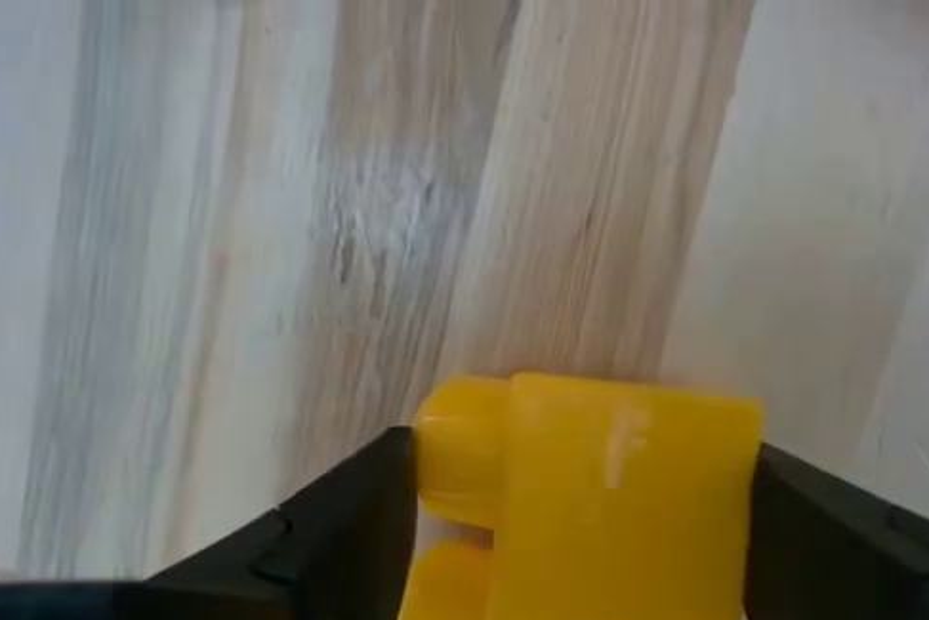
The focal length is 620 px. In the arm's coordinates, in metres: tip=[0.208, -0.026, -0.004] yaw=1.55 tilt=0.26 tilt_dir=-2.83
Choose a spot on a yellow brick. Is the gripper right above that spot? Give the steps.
Yellow brick: at (615, 516)
Where the gripper would land: (570, 456)
Gap right in the image: about 0.006 m
Gap up in the image: about -0.003 m
Image right, in the arm's axes = (cos(yaw), sin(yaw)) = (cos(1.55), sin(1.55)) = (0.021, 1.000)
Image up, in the arm's axes = (-sin(yaw), cos(yaw)) = (-1.000, 0.021)
Move = gap right * image right + gap up * image up = 0.006 * (0.021, 1.000) + (-0.003) * (-1.000, 0.021) = (0.003, 0.006) m
New position = tip + move = (0.208, -0.026) + (0.003, 0.006) = (0.211, -0.020) m
Distance to move = sqrt(0.003^2 + 0.006^2) = 0.007 m
Lined up (within 0.02 m)? 0.007 < 0.02, so yes
